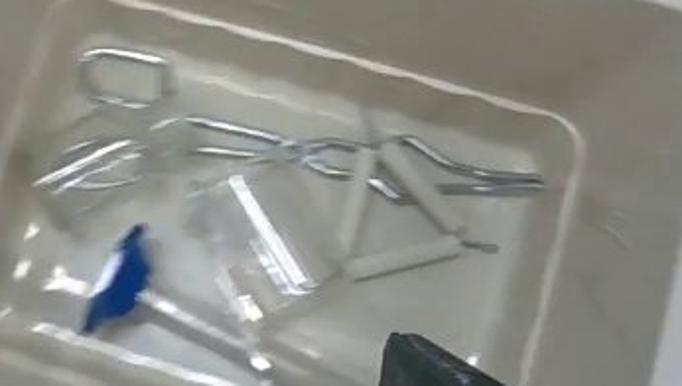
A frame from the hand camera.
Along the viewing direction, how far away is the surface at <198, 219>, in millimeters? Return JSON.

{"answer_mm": 428}

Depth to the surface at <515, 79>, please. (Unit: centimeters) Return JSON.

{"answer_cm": 40.2}

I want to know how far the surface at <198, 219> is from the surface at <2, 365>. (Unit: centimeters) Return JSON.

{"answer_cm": 12.2}

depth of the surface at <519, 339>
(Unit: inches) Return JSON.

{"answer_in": 16.5}

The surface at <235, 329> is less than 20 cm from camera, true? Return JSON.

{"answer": false}

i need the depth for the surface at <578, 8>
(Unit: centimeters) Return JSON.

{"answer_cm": 33.9}

